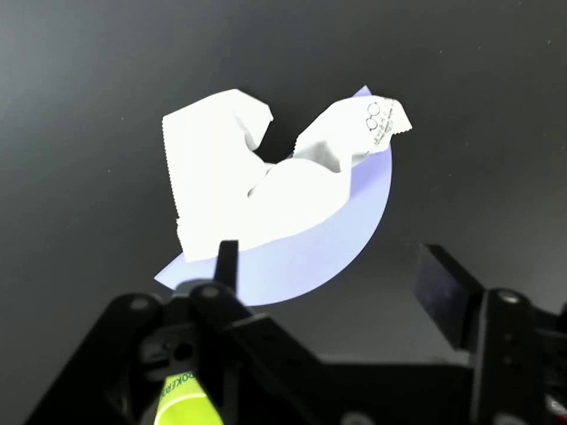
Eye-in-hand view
Say the depth of the spot at pixel [511, 93]. Measure in mm. Reply in plain English.
About 370 millimeters from the camera.

For the log: distance between the white cloth at pixel [249, 194] and the black table at pixel [492, 194], in mm? Reply in plain English.
My estimate is 222 millimeters.

If I'm looking through this camera, how far away is the black table at pixel [492, 194], in mm? Reply in plain English.
It's about 412 millimeters away.

is the white cloth at pixel [249, 194] further away than 600 millimeters from cam
Reply YES or NO.
NO.

